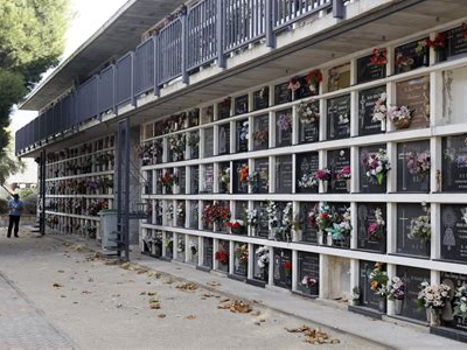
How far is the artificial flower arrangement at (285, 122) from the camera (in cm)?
972.7
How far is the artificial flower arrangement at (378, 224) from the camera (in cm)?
765.2
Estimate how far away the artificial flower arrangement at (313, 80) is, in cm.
896.1
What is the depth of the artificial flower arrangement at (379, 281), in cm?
753.1
